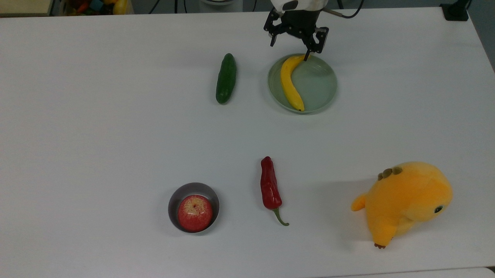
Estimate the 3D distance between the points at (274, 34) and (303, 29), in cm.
8.1
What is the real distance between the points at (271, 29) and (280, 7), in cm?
15.2
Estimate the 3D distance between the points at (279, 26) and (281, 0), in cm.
15.2
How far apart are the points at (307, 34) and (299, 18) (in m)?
0.066
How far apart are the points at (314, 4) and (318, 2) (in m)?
0.007
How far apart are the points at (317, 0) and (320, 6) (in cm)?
2.3
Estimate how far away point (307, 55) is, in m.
0.858
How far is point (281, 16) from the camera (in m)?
0.802
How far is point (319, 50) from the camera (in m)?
0.828
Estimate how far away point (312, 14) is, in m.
0.738
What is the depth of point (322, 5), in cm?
71.6
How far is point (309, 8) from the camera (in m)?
0.712
